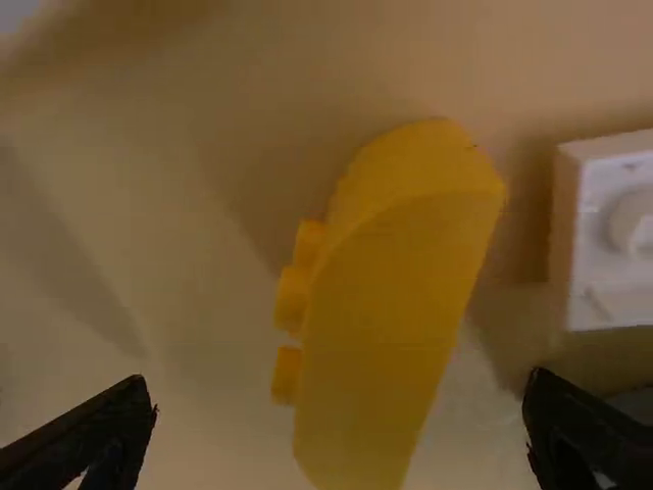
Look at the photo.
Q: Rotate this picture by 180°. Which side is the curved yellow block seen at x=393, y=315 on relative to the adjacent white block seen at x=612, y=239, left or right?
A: Right
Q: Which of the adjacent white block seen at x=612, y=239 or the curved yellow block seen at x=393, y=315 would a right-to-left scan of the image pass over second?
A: The curved yellow block
